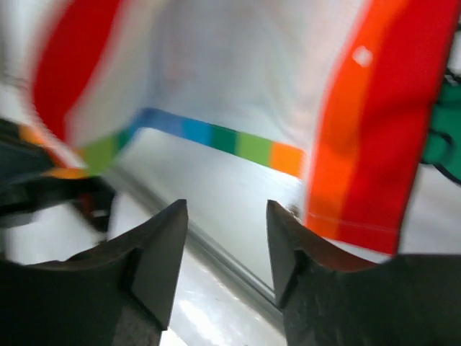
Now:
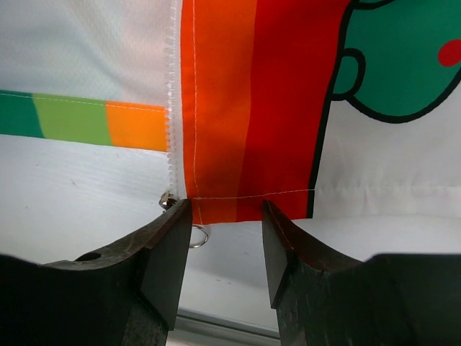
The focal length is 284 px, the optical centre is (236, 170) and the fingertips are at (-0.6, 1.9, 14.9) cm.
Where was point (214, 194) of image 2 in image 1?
[323, 213]
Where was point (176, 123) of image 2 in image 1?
[308, 162]
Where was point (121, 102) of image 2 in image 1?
[281, 143]
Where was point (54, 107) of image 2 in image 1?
[245, 139]
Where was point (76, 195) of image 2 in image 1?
[242, 192]
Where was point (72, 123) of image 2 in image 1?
[252, 150]
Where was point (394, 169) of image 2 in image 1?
out of view
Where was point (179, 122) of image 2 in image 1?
[310, 162]
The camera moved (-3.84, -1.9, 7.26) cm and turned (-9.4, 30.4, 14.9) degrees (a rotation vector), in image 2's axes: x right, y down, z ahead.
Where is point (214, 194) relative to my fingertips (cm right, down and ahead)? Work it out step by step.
Same point in image 1: (323, 213)
Lens distortion: small
Corrected for the turn = (323, 213) rotated by (9.4, -30.4, -14.9) degrees = (172, 162)
Shift in x = 172 - 214 = -42 px
Pixels from centre = 172 - 236 = -64 px
Depth = (focal length * move right - pixels from centre * move ahead) / shift = (284 * (-3.84) - (-64) * 7.26) / (-42) = (-1090.56 - (-464.64)) / (-42) = -625.92 / (-42) = 14.9 cm
Right of the camera = (x - centre x) * depth / focal length = (214 - 236) * 14.9 / 284 = -1.2 cm
Down from the camera = (y - centre y) * depth / focal length = (194 - 170) * 14.9 / 284 = 1.3 cm
From the fingertips = (right, down, depth) - fingertips = (-1.2, 1.3, 14.9) - (-0.6, 1.9, 14.9) = (-0.6, -0.6, 0.0) cm
Between the fingers? yes
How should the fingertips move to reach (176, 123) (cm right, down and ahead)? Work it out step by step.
Same point in image 1: (308, 162)
Lens distortion: small
Corrected for the turn = (308, 162) rotated by (9.4, -30.4, -14.9) degrees = (144, 115)
Shift in x = 144 - 176 = -32 px
Pixels from centre = 144 - 236 = -92 px
Depth = (focal length * move right - pixels from centre * move ahead) / shift = (284 * (-3.84) - (-92) * 7.26) / (-32) = (-1090.56 - (-667.92)) / (-32) = -422.64 / (-32) = 13.2 cm
Right of the camera = (x - centre x) * depth / focal length = (176 - 236) * 13.2 / 284 = -2.8 cm
Down from the camera = (y - centre y) * depth / focal length = (123 - 170) * 13.2 / 284 = -2.2 cm
From the fingertips = (right, down, depth) - fingertips = (-2.8, -2.2, 13.2) - (-0.6, 1.9, 14.9) = (-2.2, -4.1, -1.7) cm
Between the fingers? no
